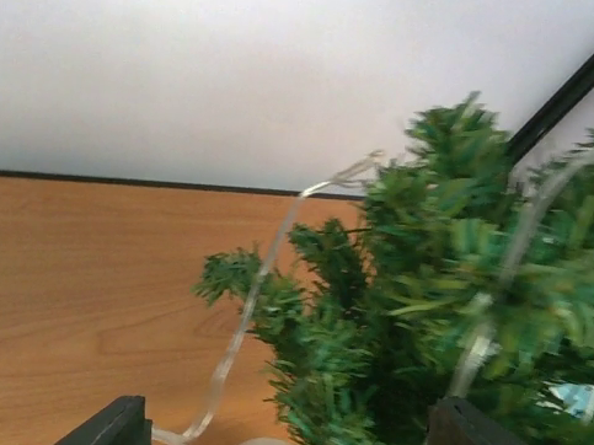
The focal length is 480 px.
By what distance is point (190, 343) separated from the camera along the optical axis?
0.442m

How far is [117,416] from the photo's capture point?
83mm

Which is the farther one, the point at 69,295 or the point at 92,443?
the point at 69,295

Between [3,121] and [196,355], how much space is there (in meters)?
0.292

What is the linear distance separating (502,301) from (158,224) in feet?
1.488

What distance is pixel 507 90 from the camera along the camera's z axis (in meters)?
0.763

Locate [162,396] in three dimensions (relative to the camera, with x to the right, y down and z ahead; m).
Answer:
(-0.113, 0.146, 0.393)

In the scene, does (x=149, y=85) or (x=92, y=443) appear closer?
(x=92, y=443)

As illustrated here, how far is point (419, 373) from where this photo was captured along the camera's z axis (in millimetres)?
148

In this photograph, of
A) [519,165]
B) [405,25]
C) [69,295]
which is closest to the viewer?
[69,295]

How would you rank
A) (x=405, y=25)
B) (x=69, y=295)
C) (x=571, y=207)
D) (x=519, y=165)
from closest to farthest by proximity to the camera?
(x=571, y=207) → (x=69, y=295) → (x=405, y=25) → (x=519, y=165)

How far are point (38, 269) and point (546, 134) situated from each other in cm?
82.2

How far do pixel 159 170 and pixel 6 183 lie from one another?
0.563 ft

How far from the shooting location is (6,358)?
0.353 metres

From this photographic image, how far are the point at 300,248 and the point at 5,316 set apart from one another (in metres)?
0.268

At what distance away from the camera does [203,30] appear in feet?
1.559

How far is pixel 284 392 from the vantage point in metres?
0.165

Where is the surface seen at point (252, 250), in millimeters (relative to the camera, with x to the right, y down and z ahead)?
(-53, 33, 573)

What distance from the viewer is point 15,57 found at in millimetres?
419

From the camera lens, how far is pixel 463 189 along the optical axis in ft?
0.514

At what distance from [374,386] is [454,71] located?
2.013 feet

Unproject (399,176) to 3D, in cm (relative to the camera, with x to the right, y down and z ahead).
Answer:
(3.6, -1.6, 17.5)

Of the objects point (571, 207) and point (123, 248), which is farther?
point (123, 248)
